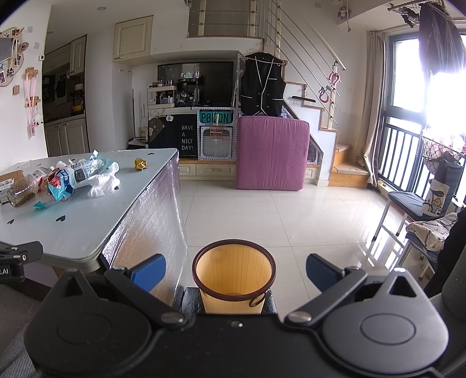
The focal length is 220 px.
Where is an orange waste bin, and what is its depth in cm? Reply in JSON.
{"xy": [234, 279], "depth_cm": 78.1}
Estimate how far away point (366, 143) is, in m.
2.456
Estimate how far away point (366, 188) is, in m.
2.513
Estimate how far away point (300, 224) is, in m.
1.740
